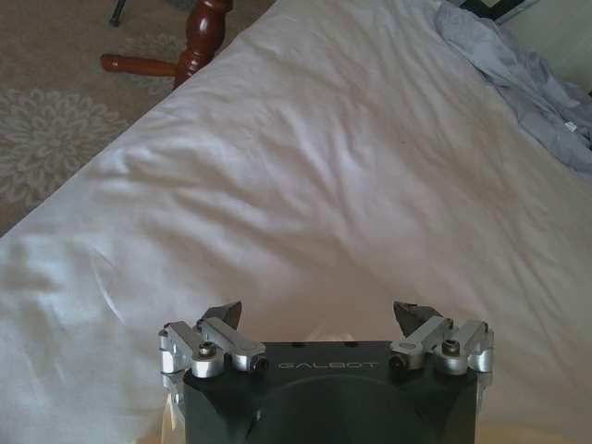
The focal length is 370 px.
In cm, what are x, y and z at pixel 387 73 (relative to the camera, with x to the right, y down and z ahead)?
(16.3, -28.0, 66.4)

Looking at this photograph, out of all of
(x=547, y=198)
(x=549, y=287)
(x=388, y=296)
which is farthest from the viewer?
(x=547, y=198)

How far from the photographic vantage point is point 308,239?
36.9 centimetres

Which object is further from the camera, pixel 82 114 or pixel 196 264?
pixel 82 114

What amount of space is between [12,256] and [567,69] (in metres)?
3.719

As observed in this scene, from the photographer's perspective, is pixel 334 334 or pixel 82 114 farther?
pixel 82 114

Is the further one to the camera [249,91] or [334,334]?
[249,91]

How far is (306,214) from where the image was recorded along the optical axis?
387 millimetres

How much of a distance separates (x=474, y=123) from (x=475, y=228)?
12.00 inches

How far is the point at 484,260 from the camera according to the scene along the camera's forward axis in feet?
1.507

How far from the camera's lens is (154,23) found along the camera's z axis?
1.519 metres

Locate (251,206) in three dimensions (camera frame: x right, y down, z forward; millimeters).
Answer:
(-46, -19, 355)

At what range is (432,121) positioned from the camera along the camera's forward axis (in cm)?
62.5

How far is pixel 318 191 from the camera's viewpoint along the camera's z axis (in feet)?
1.362

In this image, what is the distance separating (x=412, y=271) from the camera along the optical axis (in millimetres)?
412

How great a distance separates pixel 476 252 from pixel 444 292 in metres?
0.087

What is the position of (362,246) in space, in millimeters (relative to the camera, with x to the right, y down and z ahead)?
(71, 22, 407)

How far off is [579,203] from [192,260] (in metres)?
0.771

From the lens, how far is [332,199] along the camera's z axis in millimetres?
421

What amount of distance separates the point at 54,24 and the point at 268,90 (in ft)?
4.173

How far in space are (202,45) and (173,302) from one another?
0.973 meters

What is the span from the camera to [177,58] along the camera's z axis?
1.445 meters

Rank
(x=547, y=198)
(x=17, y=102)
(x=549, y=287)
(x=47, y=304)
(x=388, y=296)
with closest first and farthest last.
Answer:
(x=47, y=304) < (x=388, y=296) < (x=549, y=287) < (x=547, y=198) < (x=17, y=102)
